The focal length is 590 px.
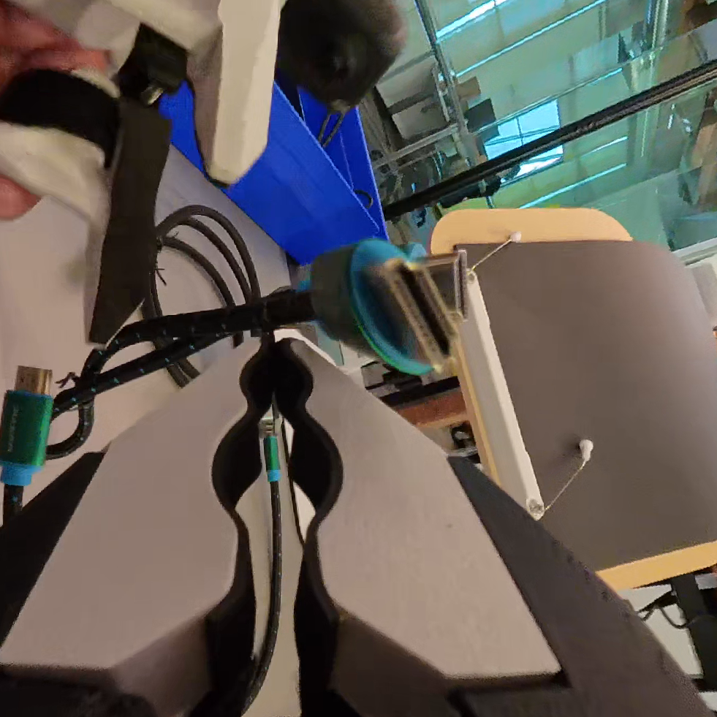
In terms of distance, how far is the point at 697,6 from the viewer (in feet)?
17.352

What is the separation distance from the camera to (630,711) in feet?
0.205

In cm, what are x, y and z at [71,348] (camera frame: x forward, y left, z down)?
(29.4, 15.4, -0.3)

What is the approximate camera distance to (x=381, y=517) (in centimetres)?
8.3

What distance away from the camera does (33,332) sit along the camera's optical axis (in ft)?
0.896

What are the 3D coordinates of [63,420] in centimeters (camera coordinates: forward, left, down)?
(27.2, 14.8, 3.2)

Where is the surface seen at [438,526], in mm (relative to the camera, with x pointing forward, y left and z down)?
(83, -10, 24)

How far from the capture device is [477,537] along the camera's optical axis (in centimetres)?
8.2

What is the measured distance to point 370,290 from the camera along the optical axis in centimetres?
11.1

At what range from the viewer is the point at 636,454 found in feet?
1.780

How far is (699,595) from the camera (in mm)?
1538

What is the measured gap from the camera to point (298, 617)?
1.162ft
